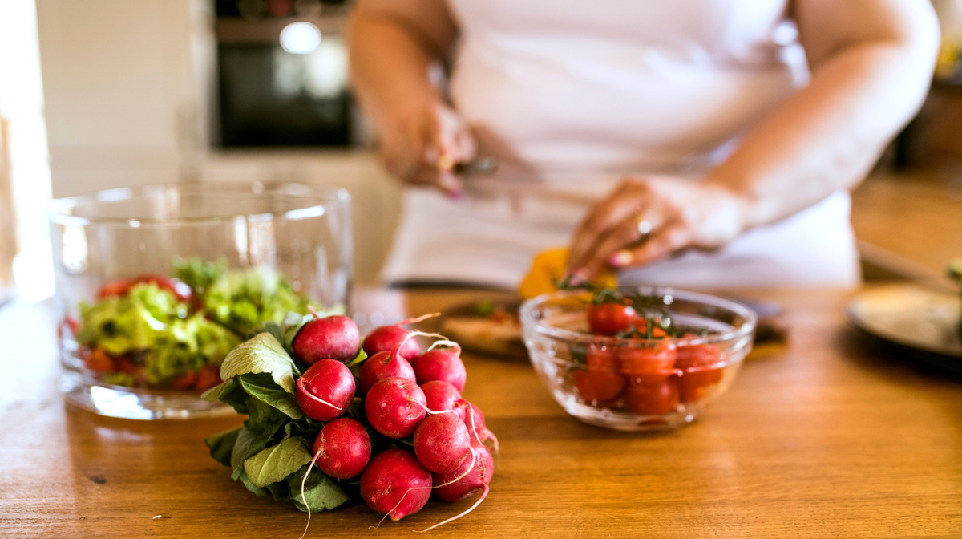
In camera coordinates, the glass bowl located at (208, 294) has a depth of 27 inches.
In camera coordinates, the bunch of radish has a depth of 21 inches.
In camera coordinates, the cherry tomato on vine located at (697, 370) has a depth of 25 inches.
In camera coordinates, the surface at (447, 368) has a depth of 23 inches.
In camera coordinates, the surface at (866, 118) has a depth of 37 inches.
